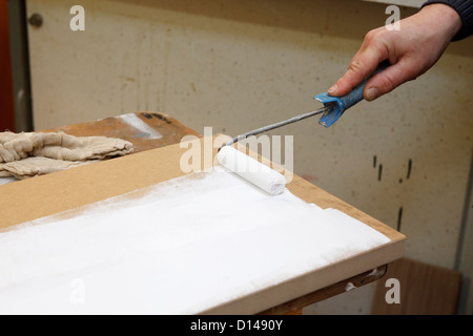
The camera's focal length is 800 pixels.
[request] Estimate how far the roller cover @ (251, 170) lies from the roller handle grip @ (344, 100) in the physical scene. Reply in plain English.
[reply] 13.7 cm
[request] what's the real distance the spot at pixel (335, 217) to the paint roller @ (269, 173)
Reply in plain English.
[reply] roughly 8.5 cm
[request] Compared with the paint roller @ (269, 173), is the spot at pixel (179, 132) farther from the camera?
[reply] Yep.
[request] Please determine how far apart the spot at pixel (187, 6) and the spot at pixel (260, 218) are. Reply in plain English.
[reply] 58.7 cm
[request] does the roller cover @ (251, 170) sit further than 40 cm away from the lens
[reply] Yep.
